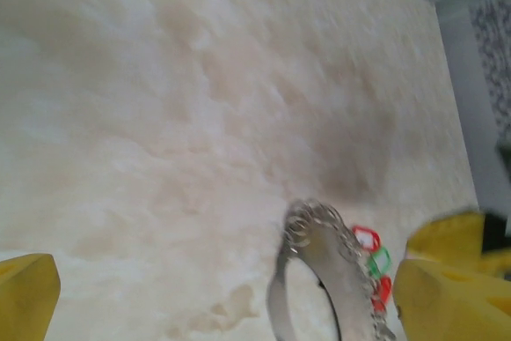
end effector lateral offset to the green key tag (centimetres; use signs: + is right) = +17.0
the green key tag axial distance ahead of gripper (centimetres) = 21.7
